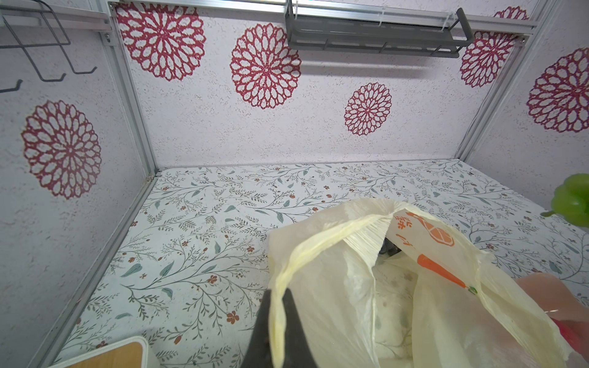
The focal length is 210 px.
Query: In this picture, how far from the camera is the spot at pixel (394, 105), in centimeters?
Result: Depth: 71 cm.
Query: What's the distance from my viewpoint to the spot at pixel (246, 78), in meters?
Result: Maybe 0.59 m.
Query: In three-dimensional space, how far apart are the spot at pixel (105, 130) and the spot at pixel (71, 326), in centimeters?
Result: Roughly 37 cm in a straight line.
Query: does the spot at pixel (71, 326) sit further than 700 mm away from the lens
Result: nope
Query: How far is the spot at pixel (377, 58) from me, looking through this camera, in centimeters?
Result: Around 62 cm.
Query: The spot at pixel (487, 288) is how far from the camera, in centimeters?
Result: It's about 20 cm away.
